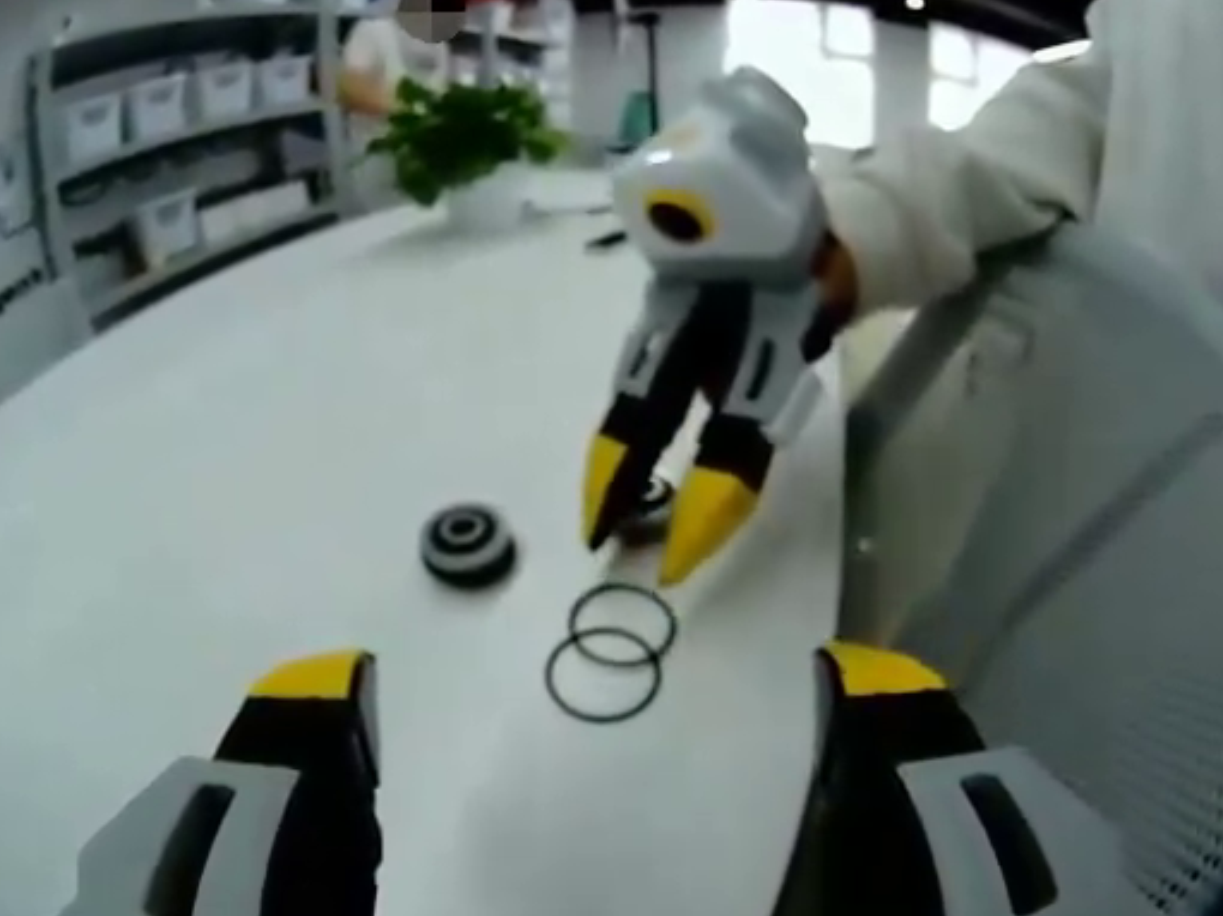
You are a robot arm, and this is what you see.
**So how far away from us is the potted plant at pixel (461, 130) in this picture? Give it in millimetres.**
I'd say 733 millimetres.

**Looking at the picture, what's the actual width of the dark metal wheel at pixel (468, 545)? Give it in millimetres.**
I'd estimate 44 millimetres.

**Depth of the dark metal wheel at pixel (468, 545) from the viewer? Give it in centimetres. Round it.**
22 centimetres from the camera.

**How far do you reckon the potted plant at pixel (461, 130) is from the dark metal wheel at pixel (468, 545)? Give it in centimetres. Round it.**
About 76 centimetres.

